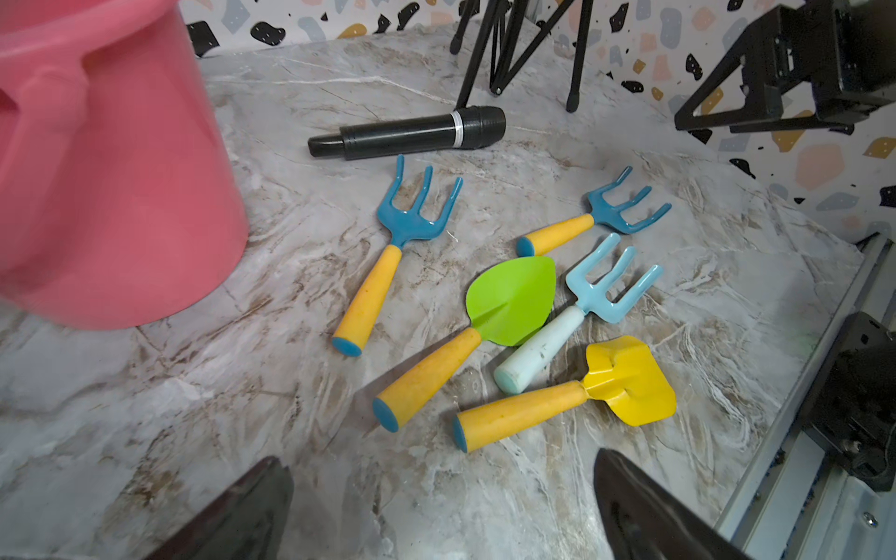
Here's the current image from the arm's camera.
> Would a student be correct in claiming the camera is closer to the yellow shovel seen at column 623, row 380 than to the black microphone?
Yes.
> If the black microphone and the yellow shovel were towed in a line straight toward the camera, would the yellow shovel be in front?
Yes.
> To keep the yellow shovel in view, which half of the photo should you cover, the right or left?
Left.
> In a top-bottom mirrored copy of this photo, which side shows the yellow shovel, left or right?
Right.
